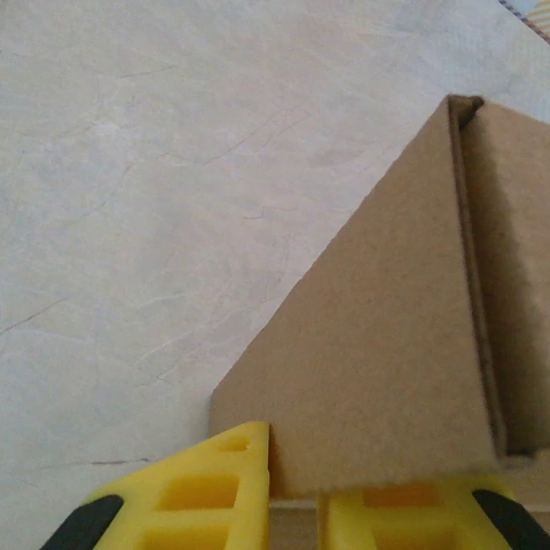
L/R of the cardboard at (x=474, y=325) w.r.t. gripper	right
